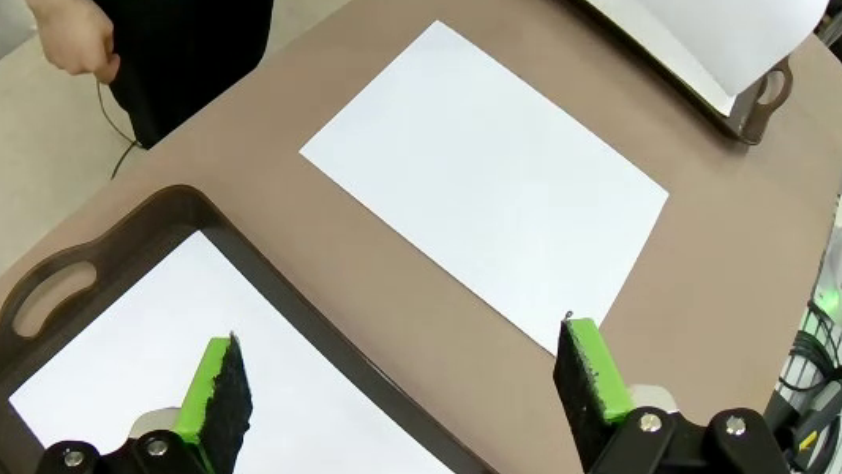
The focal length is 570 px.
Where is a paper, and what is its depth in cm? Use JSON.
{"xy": [468, 163], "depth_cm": 50.3}
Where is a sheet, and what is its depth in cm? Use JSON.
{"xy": [324, 463], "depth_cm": 37.2}
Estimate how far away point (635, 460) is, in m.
0.080
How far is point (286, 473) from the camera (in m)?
0.365
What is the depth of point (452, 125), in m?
0.518
